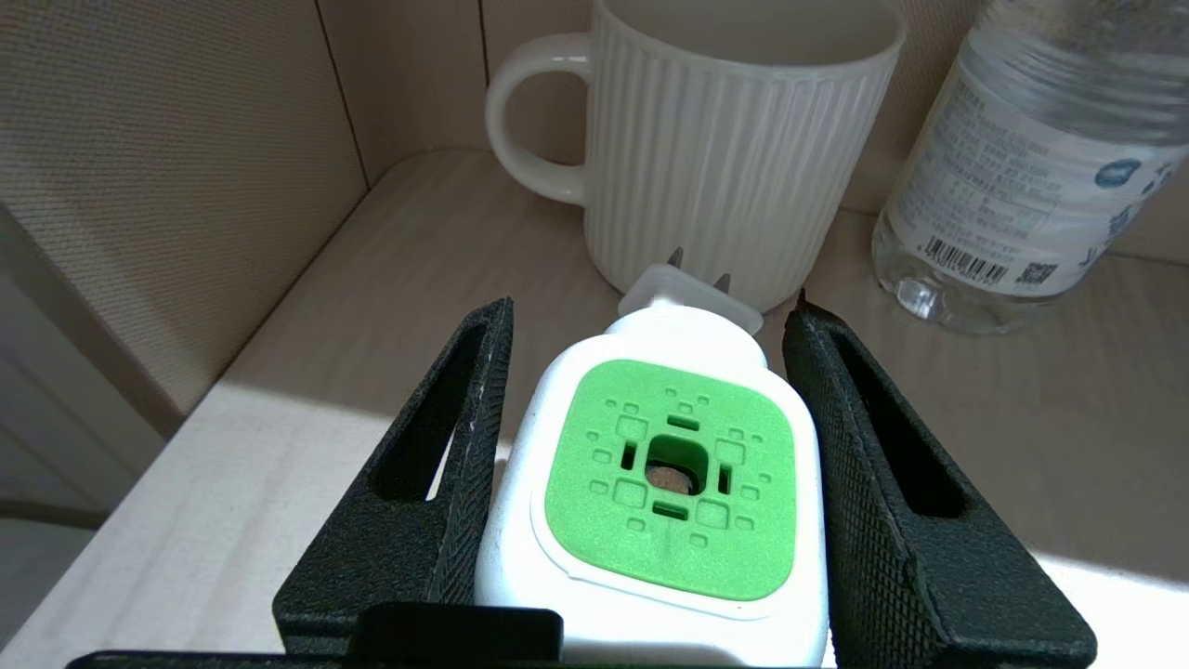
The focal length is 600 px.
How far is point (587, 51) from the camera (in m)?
0.186
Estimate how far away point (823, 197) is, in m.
0.196
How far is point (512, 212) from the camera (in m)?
0.263
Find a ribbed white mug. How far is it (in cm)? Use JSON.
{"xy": [733, 150], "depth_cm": 17.7}
